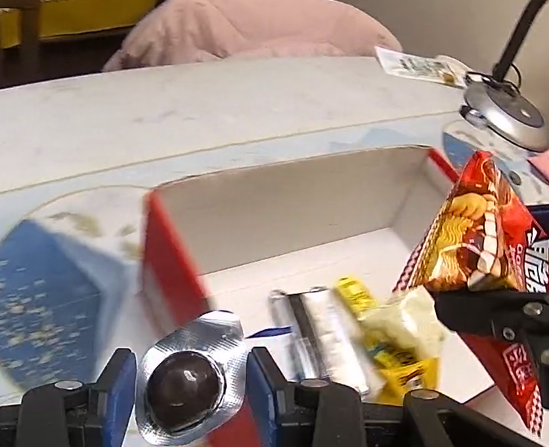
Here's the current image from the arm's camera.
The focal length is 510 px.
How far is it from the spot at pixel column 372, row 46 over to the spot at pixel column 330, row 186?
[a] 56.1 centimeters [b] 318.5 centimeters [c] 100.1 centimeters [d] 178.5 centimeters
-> a
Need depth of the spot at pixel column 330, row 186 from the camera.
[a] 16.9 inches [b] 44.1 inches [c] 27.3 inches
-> a
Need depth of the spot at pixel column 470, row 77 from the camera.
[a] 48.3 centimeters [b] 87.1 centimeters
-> b
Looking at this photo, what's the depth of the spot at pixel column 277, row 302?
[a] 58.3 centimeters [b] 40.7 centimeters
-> b
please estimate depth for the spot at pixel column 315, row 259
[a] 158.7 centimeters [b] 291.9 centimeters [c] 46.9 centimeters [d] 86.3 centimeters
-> c
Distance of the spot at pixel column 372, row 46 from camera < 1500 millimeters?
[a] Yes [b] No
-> a
